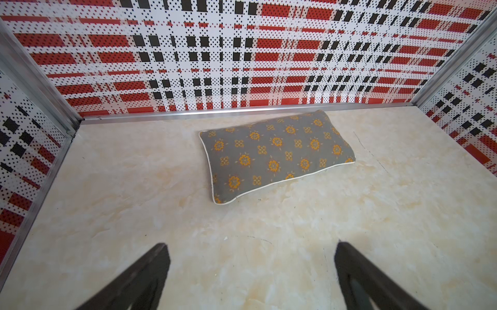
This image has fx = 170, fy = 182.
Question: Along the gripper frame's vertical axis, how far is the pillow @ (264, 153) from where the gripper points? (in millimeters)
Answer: down by 82 millimeters

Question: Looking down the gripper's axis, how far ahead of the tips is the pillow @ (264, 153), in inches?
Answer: 10.8 inches

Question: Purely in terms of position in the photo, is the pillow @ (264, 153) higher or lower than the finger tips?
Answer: higher

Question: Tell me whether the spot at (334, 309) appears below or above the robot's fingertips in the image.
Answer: below

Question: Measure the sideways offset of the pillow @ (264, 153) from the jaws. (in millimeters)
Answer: right by 30 millimeters

